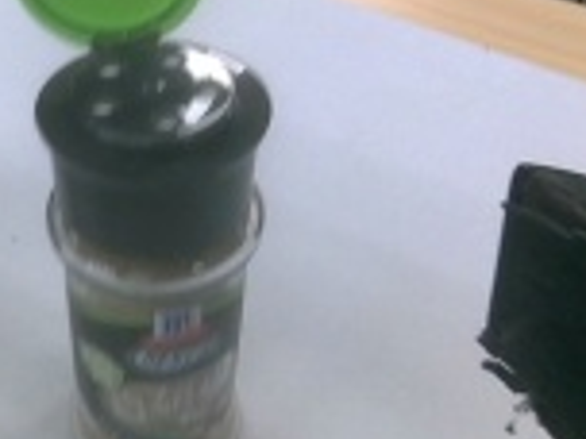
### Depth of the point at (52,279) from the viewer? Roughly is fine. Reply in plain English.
The camera is separated from the point at (52,279) by 25 cm.

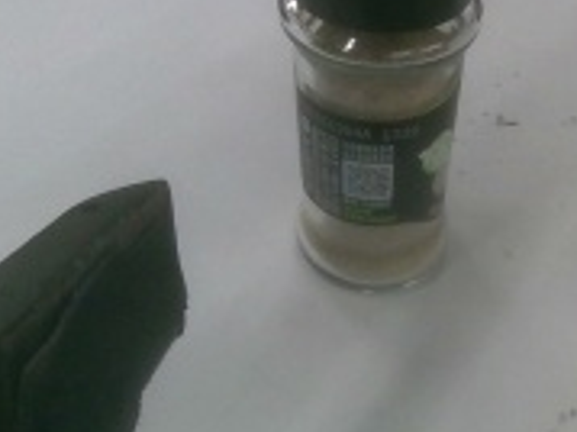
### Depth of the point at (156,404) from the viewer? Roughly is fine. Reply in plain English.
The camera is separated from the point at (156,404) by 17 cm.

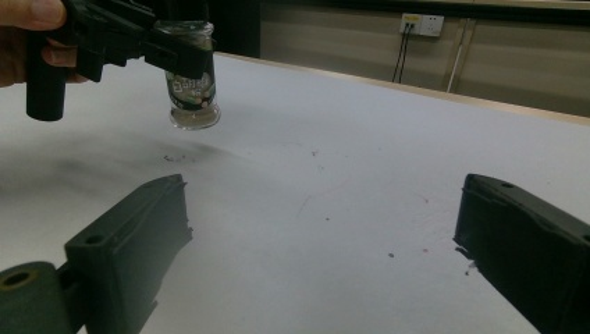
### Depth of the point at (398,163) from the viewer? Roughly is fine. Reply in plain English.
The camera is separated from the point at (398,163) by 26 cm.

